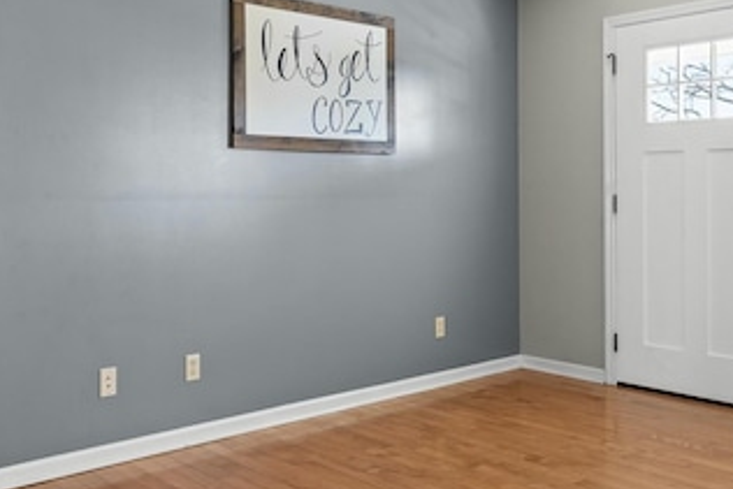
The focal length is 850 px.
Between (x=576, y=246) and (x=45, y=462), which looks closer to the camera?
(x=45, y=462)

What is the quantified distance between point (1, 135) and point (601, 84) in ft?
10.8

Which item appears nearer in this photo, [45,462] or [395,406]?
[45,462]

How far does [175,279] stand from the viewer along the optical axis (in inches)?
145

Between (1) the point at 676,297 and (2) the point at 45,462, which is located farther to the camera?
(1) the point at 676,297

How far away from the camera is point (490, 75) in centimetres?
517

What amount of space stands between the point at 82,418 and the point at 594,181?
3100 millimetres

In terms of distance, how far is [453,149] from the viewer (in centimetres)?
497

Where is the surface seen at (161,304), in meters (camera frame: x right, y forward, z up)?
(-0.88, 3.64, -0.25)

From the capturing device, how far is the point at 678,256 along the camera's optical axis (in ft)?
15.2

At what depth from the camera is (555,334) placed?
5255mm

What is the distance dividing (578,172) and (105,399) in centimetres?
300

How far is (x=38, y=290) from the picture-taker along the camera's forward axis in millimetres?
3262

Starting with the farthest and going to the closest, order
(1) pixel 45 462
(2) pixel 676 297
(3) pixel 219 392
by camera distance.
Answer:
(2) pixel 676 297 → (3) pixel 219 392 → (1) pixel 45 462

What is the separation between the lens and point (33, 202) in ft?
10.6

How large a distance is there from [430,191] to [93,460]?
2.33 m

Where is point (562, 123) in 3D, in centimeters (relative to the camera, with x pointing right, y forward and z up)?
(116, 513, 73)

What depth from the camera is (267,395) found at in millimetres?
4065

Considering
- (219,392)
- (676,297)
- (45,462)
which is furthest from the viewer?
(676,297)

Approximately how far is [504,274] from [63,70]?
2999 mm

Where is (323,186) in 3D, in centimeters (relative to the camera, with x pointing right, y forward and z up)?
(-22, 427, 29)

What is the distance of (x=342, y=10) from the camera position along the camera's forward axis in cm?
428

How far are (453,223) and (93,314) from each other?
2272 millimetres
